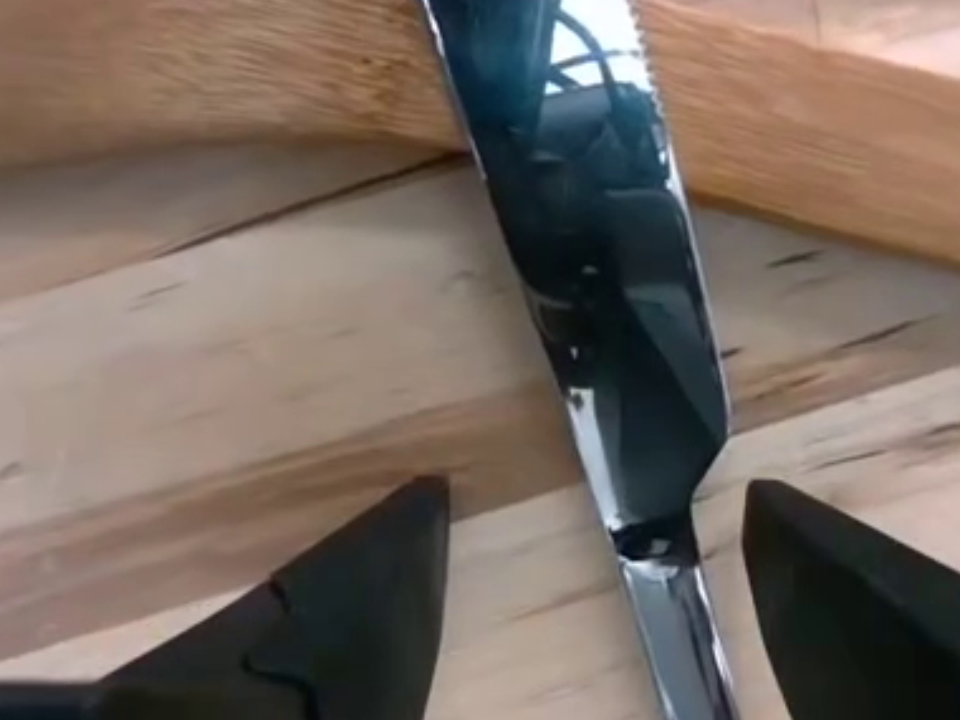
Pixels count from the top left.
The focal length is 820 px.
The left/right gap between the gripper fingers and the wooden spoon @ (915, 157) measures 0.038 m to the right.
Measured in the wrist cam image, the silver knife @ (584, 296)'s vertical distance from the end effector's aim line is 0.033 m up.
In end-effector coordinates, the vertical delta from the gripper's pointing axis to the wooden spoon @ (915, 157) is 0.047 m up.
